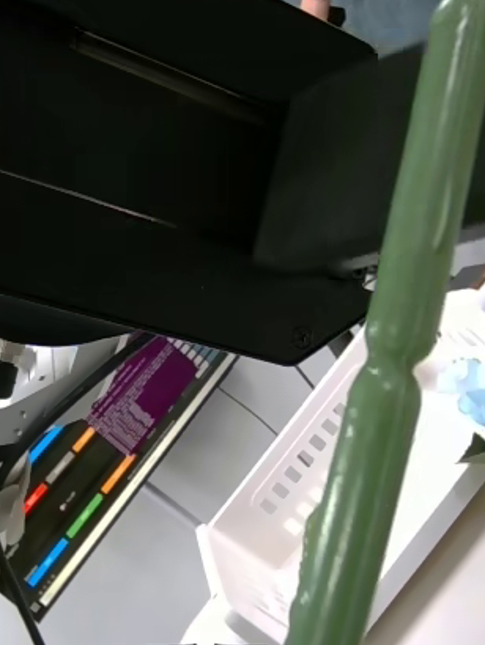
the point at (476, 567) distance to camera:
49 centimeters
lens-to-point at (122, 414) distance:
199 centimeters
camera-to-point at (150, 461) distance:
201 centimeters
camera depth of the point at (174, 386):
208 centimeters
